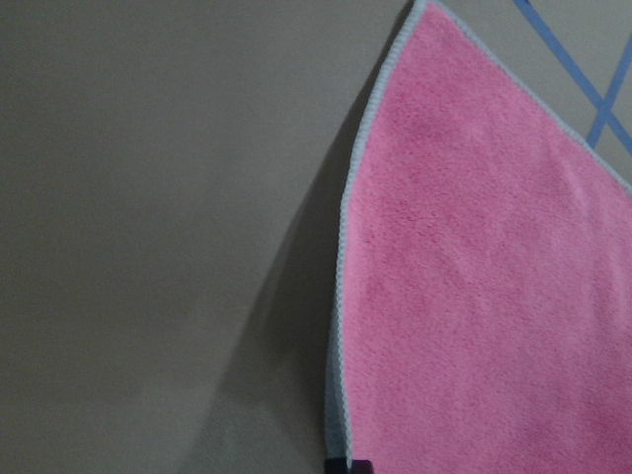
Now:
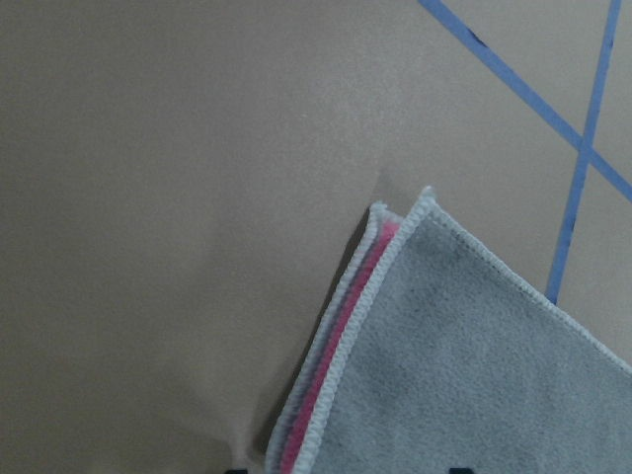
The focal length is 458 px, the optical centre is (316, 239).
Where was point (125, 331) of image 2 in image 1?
[208, 162]
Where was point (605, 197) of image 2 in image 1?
[614, 159]
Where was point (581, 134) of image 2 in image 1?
[599, 100]
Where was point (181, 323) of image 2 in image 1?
[248, 167]
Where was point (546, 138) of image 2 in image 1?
[566, 96]
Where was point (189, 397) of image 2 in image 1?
[246, 225]
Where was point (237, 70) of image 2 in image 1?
out of view
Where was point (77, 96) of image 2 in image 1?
out of view
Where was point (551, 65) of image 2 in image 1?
[580, 35]
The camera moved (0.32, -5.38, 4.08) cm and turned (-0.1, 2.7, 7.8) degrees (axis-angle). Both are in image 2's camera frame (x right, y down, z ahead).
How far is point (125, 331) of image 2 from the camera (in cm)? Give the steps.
Same point in image 1: (208, 162)
Lens distortion: small
Corrected for the turn = (208, 162) rotated by (0.1, -2.7, -7.8) degrees = (175, 177)
Disparity in y = 177 - 331 = -154 px
Pixels from centre = 177 - 239 = -62 px
Depth = (focal length * move down - pixels from centre * move ahead) / disparity = (458 * (-5.38) - (-62) * 4.08) / (-154) = (-2464.04 - (-252.96)) / (-154) = -2211.08 / (-154) = 14.4 cm
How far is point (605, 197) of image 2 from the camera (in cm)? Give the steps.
Same point in image 1: (614, 159)
Lens distortion: small
Corrected for the turn = (614, 159) rotated by (0.1, -2.7, -7.8) degrees = (571, 123)
Disparity in y = 123 - 197 = -74 px
Pixels from centre = 123 - 239 = -116 px
Depth = (focal length * move down - pixels from centre * move ahead) / disparity = (458 * (-5.38) - (-116) * 4.08) / (-74) = (-2464.04 - (-473.28)) / (-74) = -1990.76 / (-74) = 26.9 cm
